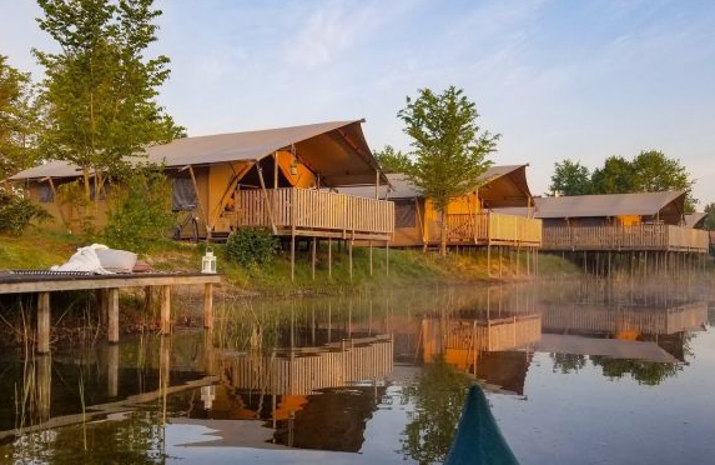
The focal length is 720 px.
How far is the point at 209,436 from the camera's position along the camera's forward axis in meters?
6.62

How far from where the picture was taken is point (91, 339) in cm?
1265

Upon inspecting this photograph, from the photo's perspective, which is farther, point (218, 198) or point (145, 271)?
point (218, 198)

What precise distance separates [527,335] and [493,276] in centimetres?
2250

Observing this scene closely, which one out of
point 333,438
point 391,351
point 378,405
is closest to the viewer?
point 333,438

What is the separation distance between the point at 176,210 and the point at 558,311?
44.9ft

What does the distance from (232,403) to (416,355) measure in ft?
14.7

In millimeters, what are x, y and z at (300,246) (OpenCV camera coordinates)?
(-2273, 574, 28575)

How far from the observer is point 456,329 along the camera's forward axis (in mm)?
15762

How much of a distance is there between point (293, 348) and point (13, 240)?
10045mm

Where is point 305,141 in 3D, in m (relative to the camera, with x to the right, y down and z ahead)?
(-1.96, -3.38, 27.11)

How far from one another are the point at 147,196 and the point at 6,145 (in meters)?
16.4

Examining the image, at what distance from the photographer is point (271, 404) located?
8.01m

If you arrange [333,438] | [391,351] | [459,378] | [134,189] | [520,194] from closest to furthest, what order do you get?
[333,438] < [459,378] < [391,351] < [134,189] < [520,194]

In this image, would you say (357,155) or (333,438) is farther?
(357,155)

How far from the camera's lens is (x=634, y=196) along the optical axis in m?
47.6

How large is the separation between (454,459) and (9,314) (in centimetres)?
1060

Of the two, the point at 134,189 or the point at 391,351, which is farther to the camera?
the point at 134,189

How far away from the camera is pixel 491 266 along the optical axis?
39.1 metres

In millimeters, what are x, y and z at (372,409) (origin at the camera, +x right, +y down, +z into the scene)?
(165, 1940, 7839)

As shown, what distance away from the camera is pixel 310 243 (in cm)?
2929

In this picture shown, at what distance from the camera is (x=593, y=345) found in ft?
44.8

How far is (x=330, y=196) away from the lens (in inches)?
985
